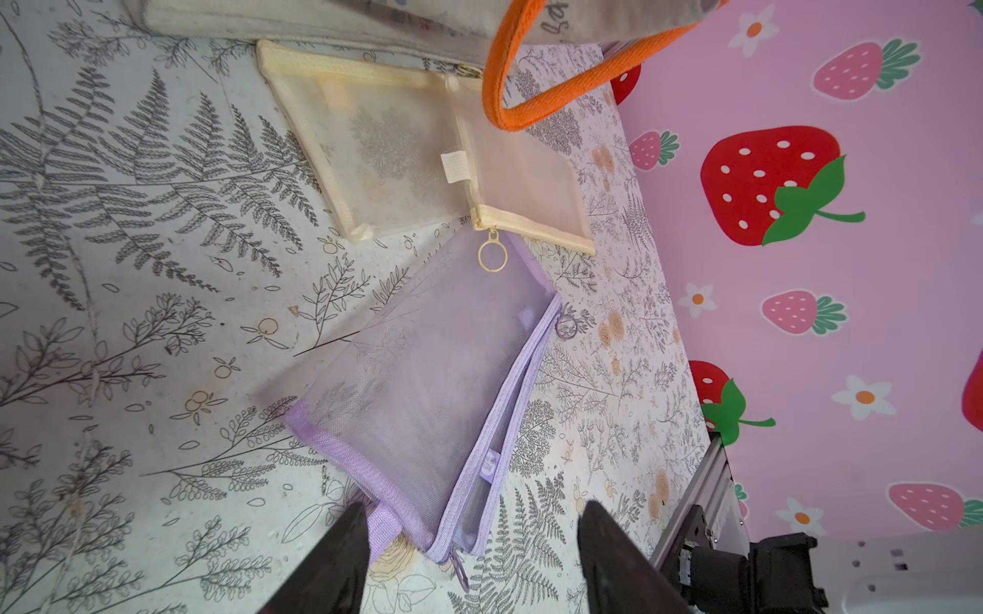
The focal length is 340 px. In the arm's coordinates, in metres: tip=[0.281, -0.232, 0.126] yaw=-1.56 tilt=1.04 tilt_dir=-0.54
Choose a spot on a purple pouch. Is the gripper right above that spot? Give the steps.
Purple pouch: pixel (425, 381)
Where the gripper would land: (329, 486)
Gap right in the picture ≈ 0.055 m
Gap up in the picture ≈ 0.057 m
Picture right, in the arm's axes = (cos(yaw), sin(yaw)) = (cos(-1.56), sin(-1.56)) = (0.011, -1.000)
Picture up, in the arm's axes = (-sin(yaw), cos(yaw)) = (1.000, 0.011)
Move = gap right · picture right + gap up · picture up = 0.055 · (0.011, -1.000) + 0.057 · (1.000, 0.011) = (0.058, -0.054) m
Goal = tip + move = (0.281, -0.232) + (0.058, -0.054) = (0.339, -0.286) m
Distance to move = √(0.058² + (-0.054)²) = 0.079 m
Lined up (within 0.02 m)? 0.079 ≥ 0.02, so no
